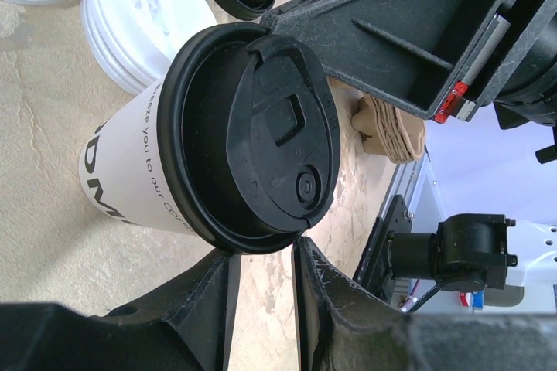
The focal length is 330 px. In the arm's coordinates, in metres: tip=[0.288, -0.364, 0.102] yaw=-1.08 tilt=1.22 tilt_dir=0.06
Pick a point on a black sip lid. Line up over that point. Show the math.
Black sip lid: pixel (258, 133)
Spot straight below the gripper: (156, 246)
Gap right in the picture ≈ -0.030 m (as if seen from straight overhead; perspective puts the point's pixel right of the landing spot)
Gap up in the picture ≈ 0.037 m
Picture right, in the arm's axes = (cos(yaw), sin(yaw)) = (cos(-1.08), sin(-1.08)) = (0.471, -0.882)
Picture up, in the arm's axes = (-sin(yaw), cos(yaw)) = (0.882, 0.471)
Move = gap right · picture right + gap up · picture up = -0.030 · (0.471, -0.882) + 0.037 · (0.882, 0.471) = (0.019, 0.044) m
New position = tip + move = (0.288, -0.364) + (0.019, 0.044) = (0.307, -0.320) m
Distance to move = √(0.019² + 0.044²) = 0.048 m
Lined up before moving (within 0.02 m)? 0.048 ≥ 0.02, so no
